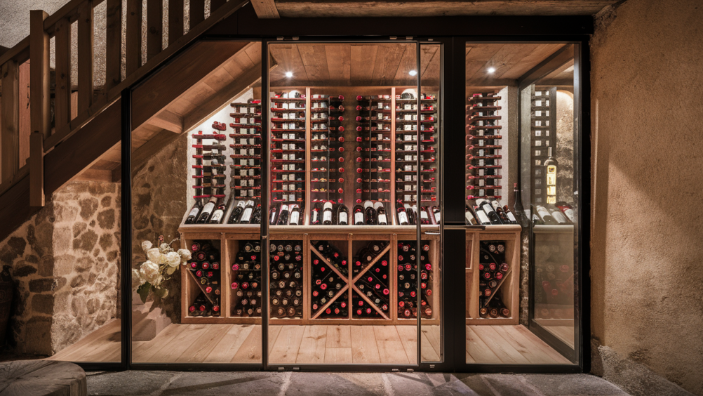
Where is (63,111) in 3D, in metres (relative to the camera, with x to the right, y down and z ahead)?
(-2.01, -0.60, 2.41)

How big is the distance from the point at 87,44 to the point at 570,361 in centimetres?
404

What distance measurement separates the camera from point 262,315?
239 centimetres

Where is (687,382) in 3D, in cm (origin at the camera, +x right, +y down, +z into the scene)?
(174, 95, 177)

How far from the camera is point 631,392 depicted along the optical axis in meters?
2.07

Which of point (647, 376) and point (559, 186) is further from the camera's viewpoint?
point (559, 186)

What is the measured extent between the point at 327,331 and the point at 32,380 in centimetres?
215

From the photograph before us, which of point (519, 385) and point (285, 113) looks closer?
point (519, 385)

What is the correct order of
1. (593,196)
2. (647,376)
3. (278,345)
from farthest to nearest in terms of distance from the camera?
1. (278,345)
2. (593,196)
3. (647,376)

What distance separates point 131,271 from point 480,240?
2.74m

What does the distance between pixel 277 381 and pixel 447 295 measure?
1.27 m

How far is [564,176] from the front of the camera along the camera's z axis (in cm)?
254

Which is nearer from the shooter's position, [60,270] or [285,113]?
[60,270]

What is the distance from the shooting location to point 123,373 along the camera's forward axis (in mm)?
2352

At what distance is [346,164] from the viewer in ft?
12.5

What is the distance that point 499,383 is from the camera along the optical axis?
222 cm

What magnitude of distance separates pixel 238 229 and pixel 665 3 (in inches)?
133

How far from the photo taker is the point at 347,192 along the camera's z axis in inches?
151

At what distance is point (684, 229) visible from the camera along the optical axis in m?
1.79

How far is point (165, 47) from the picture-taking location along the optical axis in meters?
2.50

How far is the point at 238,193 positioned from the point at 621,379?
11.1 ft

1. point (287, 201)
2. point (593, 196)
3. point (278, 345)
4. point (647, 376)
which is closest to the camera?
point (647, 376)

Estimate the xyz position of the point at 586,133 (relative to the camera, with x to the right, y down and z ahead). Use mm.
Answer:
(1634, -452, 2390)
